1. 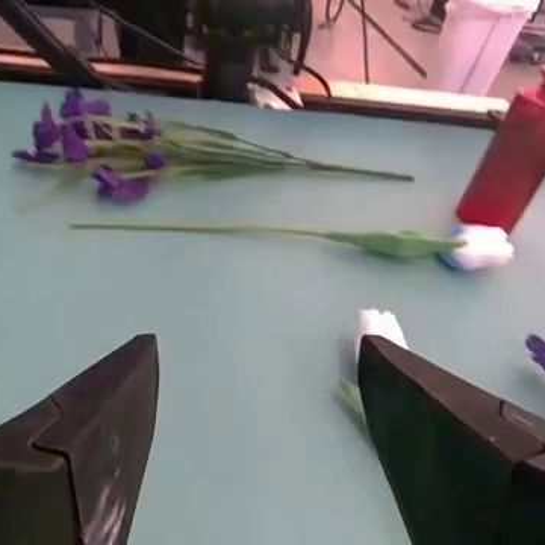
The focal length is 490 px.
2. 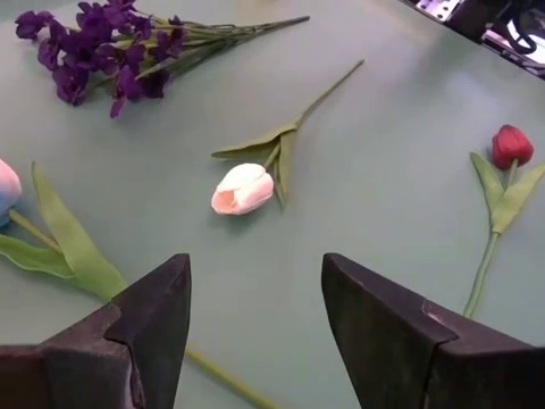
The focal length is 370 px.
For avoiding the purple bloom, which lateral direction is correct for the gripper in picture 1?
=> right
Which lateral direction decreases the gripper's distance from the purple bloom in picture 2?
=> left
